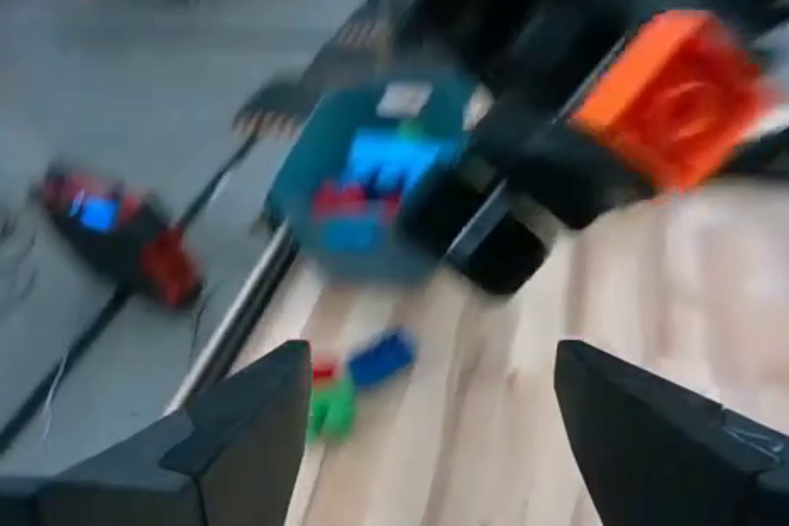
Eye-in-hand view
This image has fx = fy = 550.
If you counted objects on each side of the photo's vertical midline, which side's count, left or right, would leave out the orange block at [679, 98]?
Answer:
Left.
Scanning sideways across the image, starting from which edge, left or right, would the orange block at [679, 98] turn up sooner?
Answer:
Right.
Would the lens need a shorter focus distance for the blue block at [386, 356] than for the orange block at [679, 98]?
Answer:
No.
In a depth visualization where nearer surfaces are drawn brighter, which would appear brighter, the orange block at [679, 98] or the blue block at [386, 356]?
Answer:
The orange block.
